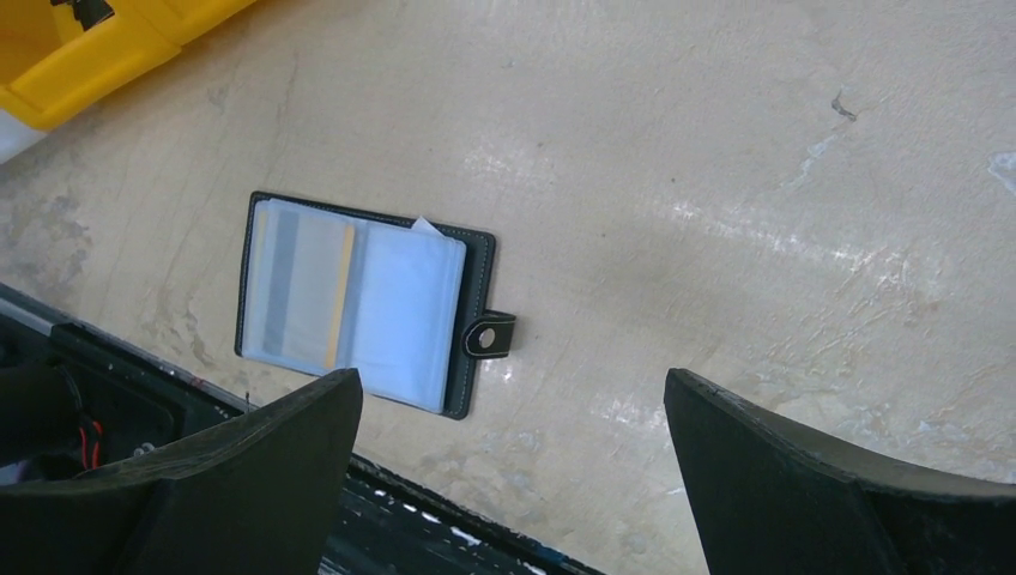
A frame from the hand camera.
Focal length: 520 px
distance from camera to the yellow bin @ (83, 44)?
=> 28.4cm.
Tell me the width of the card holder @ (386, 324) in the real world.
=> 9.1cm.
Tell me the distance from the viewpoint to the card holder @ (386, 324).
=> 28.8cm.
